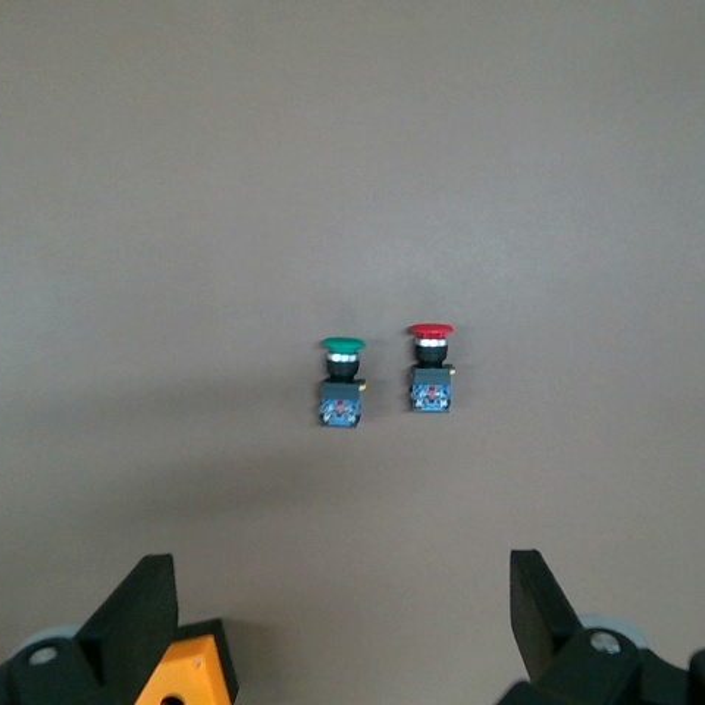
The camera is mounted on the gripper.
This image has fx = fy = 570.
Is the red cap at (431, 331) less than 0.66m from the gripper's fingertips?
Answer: yep
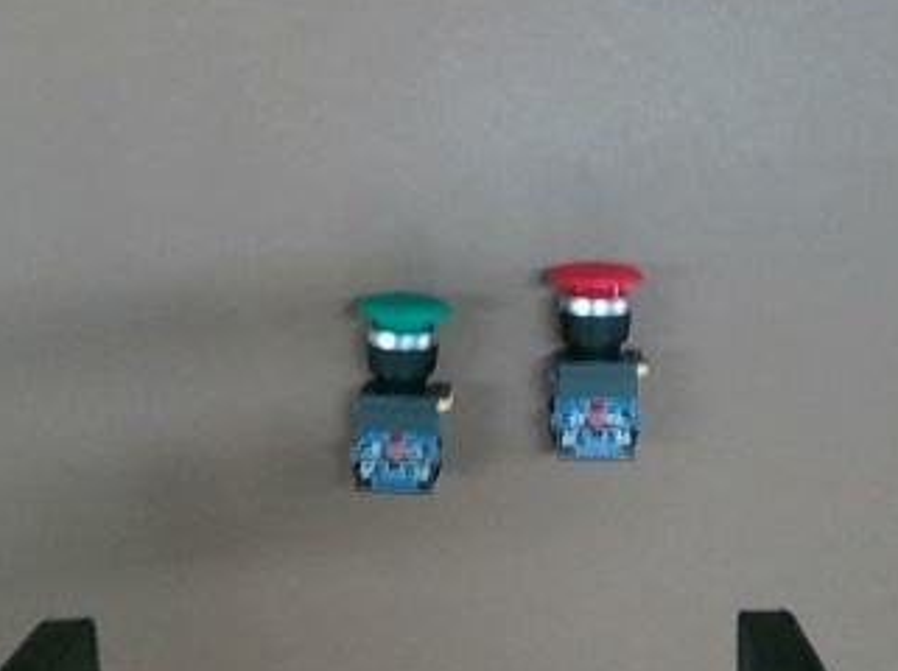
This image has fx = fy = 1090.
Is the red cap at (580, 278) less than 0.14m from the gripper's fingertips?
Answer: nope
